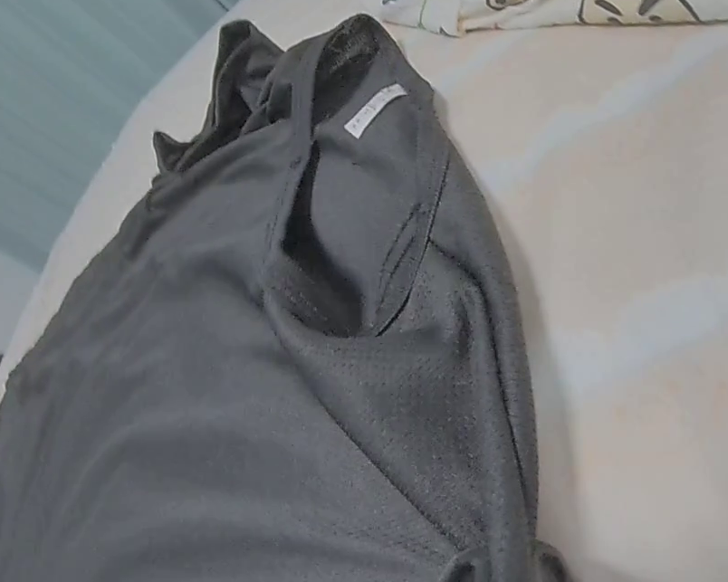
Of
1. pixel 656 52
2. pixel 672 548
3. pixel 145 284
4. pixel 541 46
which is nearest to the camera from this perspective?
pixel 672 548

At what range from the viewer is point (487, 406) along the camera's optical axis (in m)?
0.09

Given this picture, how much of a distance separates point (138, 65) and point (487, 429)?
1.97 m

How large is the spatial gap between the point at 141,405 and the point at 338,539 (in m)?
0.15

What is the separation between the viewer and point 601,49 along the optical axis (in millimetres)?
141

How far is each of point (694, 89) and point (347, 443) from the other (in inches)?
5.48

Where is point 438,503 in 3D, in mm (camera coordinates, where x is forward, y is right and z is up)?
(93, 14, -45)

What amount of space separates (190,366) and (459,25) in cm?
19.7

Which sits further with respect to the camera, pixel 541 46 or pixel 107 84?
pixel 107 84

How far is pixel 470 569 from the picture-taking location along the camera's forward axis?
7.4 cm

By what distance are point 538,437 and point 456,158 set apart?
93 mm

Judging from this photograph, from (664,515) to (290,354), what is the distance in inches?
4.34

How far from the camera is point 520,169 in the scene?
5.37 inches

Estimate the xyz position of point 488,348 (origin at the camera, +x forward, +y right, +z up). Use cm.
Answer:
(10.1, 2.7, -1.3)

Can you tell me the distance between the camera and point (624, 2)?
132mm

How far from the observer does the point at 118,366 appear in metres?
0.26

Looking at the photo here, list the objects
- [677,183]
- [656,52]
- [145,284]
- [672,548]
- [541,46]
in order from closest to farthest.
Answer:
1. [672,548]
2. [677,183]
3. [656,52]
4. [541,46]
5. [145,284]

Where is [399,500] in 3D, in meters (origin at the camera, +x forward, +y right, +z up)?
(0.102, 0.007, -0.047)

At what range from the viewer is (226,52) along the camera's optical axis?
31.3cm

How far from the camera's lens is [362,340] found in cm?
12.6

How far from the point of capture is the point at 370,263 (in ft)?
0.49

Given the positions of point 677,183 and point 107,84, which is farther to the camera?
point 107,84
